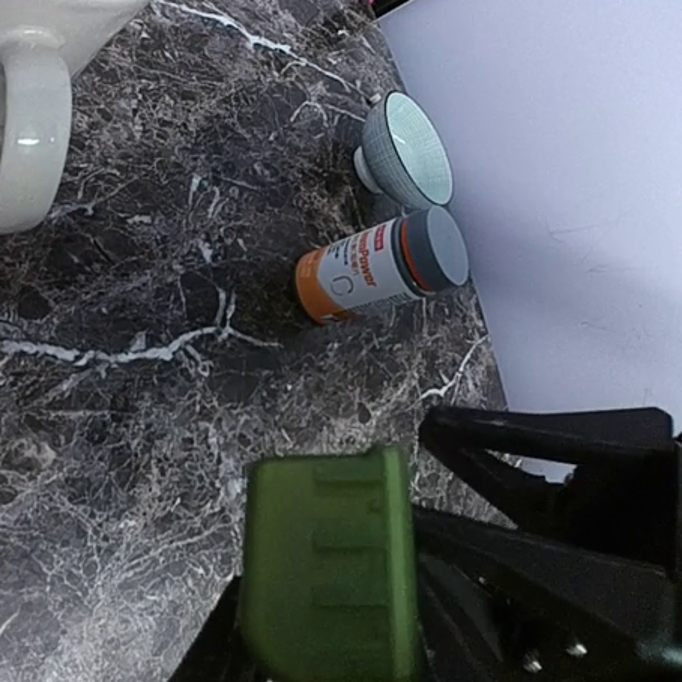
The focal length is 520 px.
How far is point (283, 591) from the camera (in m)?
0.064
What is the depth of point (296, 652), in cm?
6.0
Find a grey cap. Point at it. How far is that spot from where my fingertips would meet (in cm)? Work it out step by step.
Where the fingertips would meet: pixel (328, 596), depth: about 9.2 cm
Grey cap: pixel (437, 257), depth: about 28.3 cm
Forward = object depth - fingertip depth = 28.3 - 9.2 = 19.1 cm
Right of the fingertips: about 6.6 cm
Down from the fingertips: about -9.1 cm
Distance = sqrt(forward^2 + right^2 + down^2) = sqrt(19.1^2 + 6.6^2 + (-9.1)^2) = 22.2 cm
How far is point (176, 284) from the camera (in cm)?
27.7
